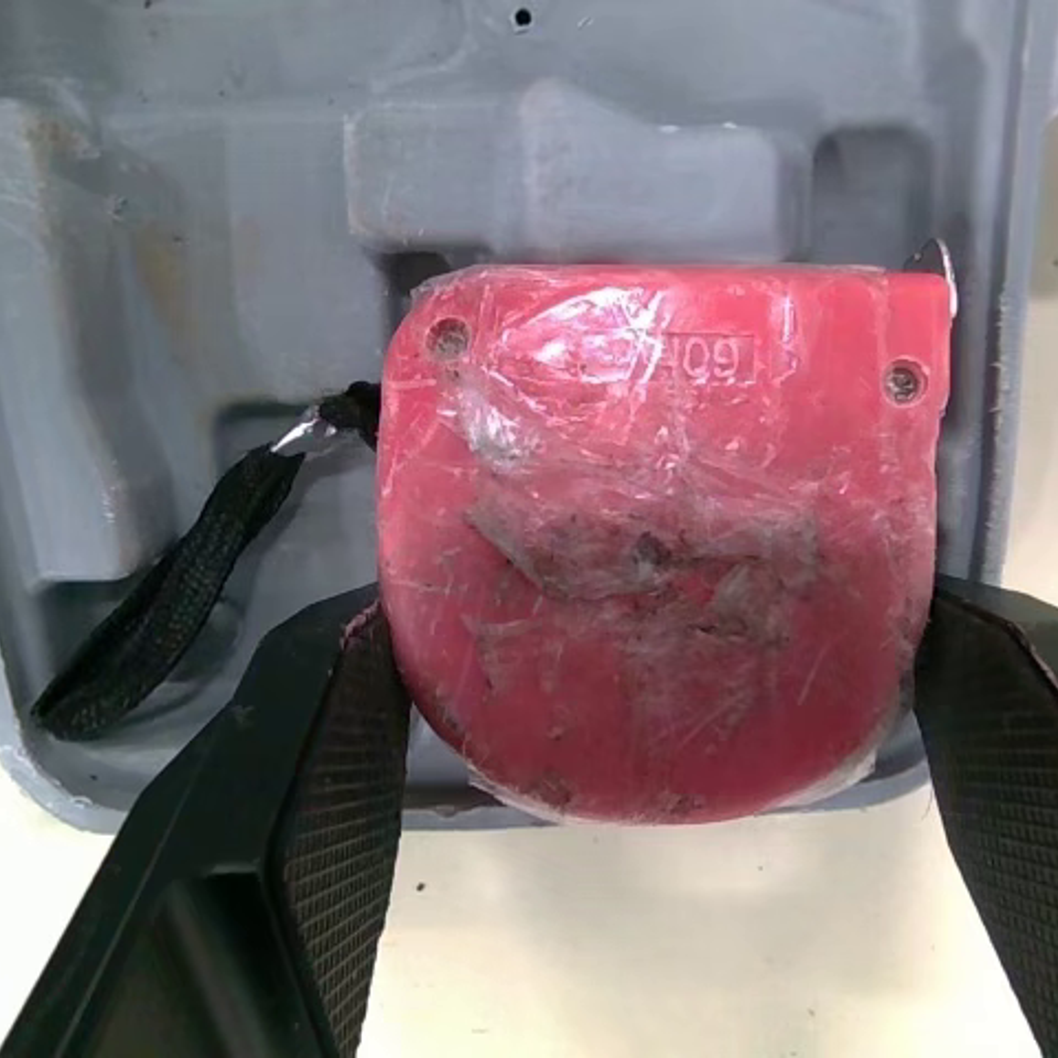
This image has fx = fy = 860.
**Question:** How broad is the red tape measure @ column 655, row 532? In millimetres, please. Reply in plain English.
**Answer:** The true width of the red tape measure @ column 655, row 532 is 57 mm.

